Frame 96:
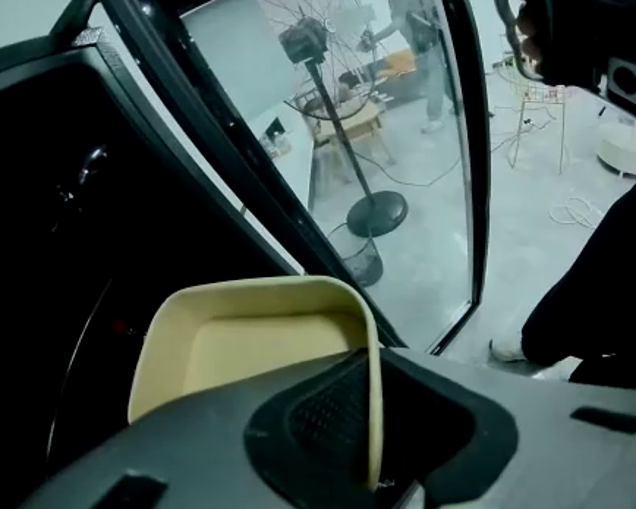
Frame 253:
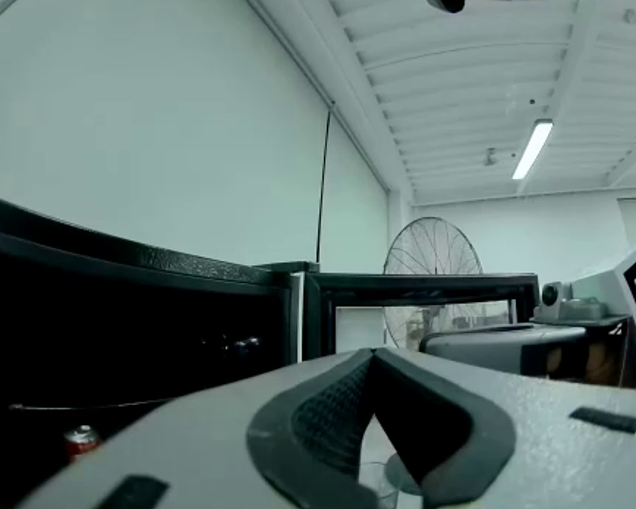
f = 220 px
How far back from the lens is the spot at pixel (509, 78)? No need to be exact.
Estimated at 49 inches.

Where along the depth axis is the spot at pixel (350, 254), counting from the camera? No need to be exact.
That's 78 inches.

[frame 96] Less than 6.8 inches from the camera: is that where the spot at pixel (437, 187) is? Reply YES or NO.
NO

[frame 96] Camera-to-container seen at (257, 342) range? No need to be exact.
Maybe 6 inches.

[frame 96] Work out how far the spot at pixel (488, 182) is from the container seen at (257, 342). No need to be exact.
I'd say 19 inches.

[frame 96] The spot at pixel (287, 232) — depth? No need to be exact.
The depth is 9 inches.

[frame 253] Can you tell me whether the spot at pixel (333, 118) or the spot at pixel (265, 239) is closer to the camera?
The spot at pixel (265, 239).

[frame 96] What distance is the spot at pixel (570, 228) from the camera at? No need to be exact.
About 26 inches.

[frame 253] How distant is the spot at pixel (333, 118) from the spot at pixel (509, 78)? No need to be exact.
I get 72 inches.

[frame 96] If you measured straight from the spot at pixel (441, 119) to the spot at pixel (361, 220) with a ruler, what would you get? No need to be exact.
Somewhere around 8 inches.

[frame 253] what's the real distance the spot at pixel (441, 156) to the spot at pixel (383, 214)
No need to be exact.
They're about 48 inches apart.

